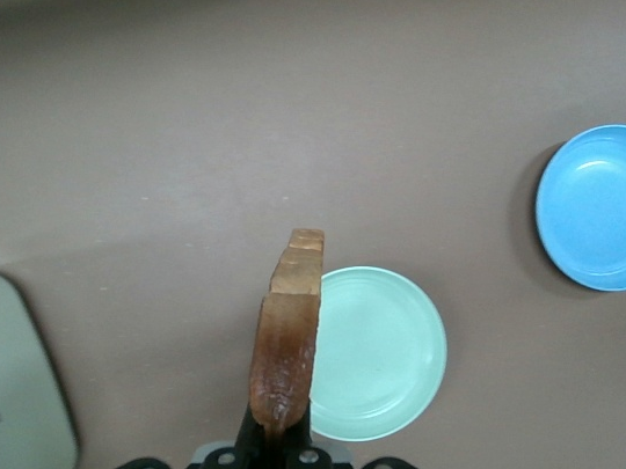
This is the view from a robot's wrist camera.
Input: Locate the brown bread slice with one point.
Output: (290, 330)
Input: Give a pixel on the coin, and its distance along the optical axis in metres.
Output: Coin not found
Input: Give a pixel on the pale green plate, and its distance along the optical axis in metres.
Output: (390, 351), 0.522 meters
